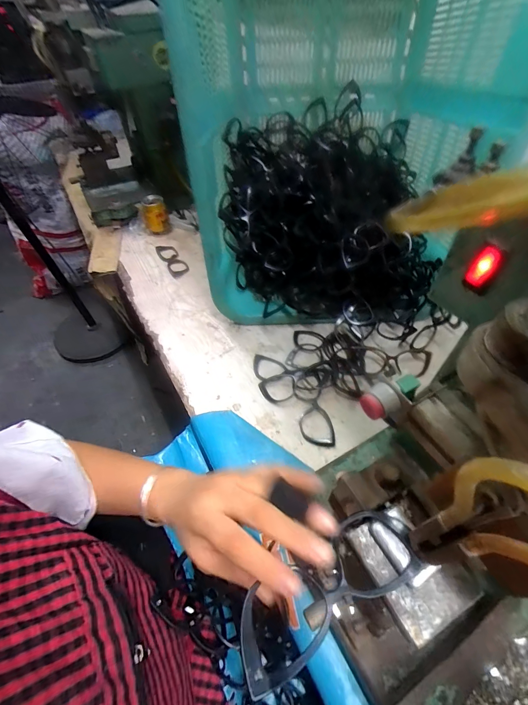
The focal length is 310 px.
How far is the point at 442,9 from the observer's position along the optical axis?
1.884 ft

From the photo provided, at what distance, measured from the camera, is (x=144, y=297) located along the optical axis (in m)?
0.77

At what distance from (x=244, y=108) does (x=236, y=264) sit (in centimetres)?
35.2

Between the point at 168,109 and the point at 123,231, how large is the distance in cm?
35.1

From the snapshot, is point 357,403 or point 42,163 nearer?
point 357,403

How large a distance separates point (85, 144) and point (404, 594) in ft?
4.02

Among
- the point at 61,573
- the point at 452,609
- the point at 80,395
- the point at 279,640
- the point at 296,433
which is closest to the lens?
the point at 452,609

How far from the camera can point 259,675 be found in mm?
179

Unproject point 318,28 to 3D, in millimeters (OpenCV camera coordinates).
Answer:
(112, -662, 629)

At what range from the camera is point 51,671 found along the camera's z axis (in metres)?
0.19

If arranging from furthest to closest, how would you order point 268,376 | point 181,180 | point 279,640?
1. point 181,180
2. point 268,376
3. point 279,640

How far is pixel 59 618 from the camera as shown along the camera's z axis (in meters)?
0.22

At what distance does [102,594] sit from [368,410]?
0.875ft

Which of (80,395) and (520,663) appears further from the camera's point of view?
(80,395)

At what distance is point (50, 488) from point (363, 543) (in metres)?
0.29

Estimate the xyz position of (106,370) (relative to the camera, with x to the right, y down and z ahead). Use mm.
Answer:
(-844, 95, 1654)

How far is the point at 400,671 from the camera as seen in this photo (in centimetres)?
30.0

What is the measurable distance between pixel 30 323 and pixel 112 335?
1.829ft

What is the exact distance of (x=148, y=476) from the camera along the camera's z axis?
0.33 meters

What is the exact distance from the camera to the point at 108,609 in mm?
252

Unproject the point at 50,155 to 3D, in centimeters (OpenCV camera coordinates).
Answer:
(-86.5, -79.6, 124.7)

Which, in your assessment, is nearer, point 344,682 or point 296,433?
point 344,682

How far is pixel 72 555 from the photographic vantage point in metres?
0.26
